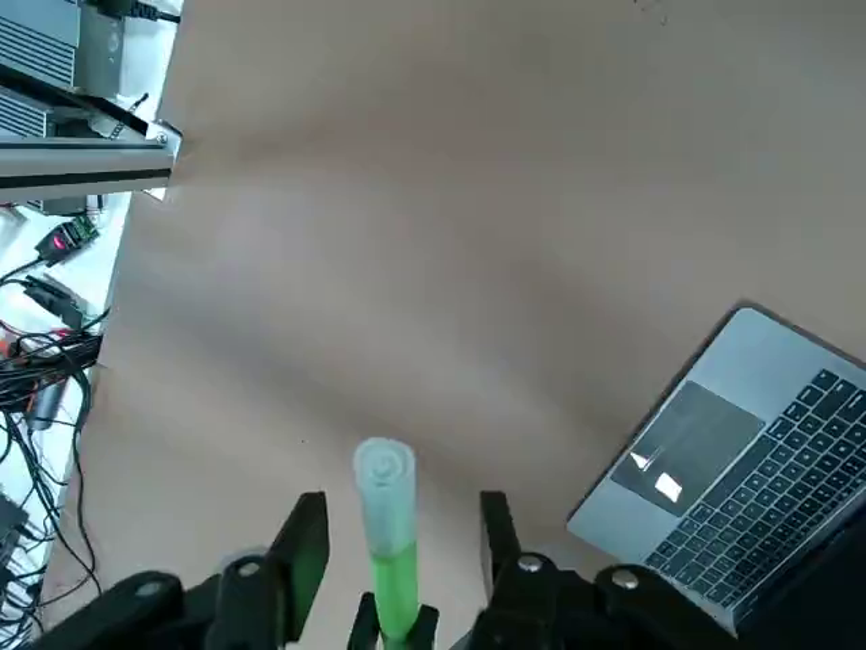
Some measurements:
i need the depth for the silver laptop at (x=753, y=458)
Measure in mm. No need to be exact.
Around 515 mm

